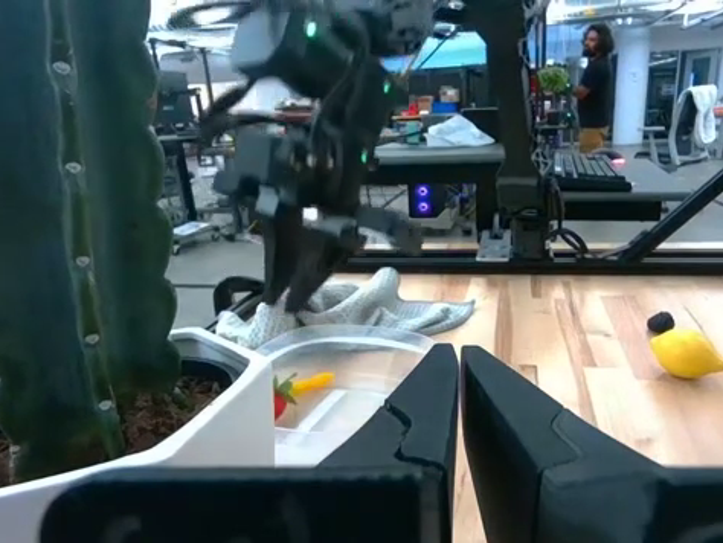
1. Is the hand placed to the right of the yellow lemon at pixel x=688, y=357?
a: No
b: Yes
a
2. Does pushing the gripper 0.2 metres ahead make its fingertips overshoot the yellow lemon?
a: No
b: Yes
a
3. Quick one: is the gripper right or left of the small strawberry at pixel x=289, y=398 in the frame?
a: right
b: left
a
